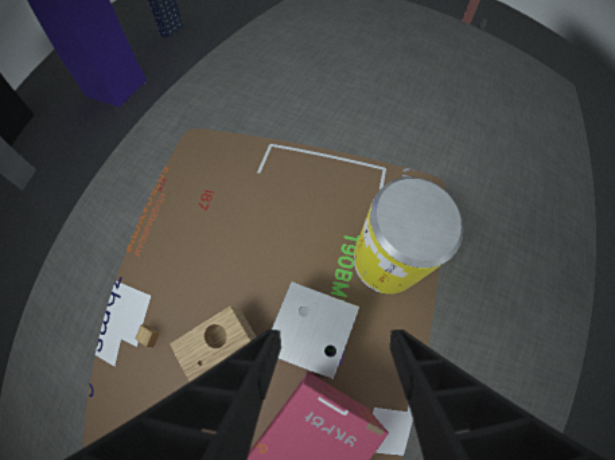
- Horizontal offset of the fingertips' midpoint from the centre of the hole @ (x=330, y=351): 0.3 inches
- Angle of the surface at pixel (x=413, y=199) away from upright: 90 degrees
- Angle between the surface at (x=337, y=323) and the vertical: 90 degrees
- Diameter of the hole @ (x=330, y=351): 0.4 inches
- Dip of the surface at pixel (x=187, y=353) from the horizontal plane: 0 degrees
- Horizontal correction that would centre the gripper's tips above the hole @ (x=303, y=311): 1.3 inches
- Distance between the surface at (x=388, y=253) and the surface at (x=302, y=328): 3.8 inches
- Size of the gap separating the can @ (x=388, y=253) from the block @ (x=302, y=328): 1.2 inches
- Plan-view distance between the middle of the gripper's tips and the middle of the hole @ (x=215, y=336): 3.8 inches
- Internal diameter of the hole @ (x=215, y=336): 0.9 inches
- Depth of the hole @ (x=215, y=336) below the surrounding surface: 0.8 inches
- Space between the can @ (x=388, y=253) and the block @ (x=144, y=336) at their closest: 8.8 inches
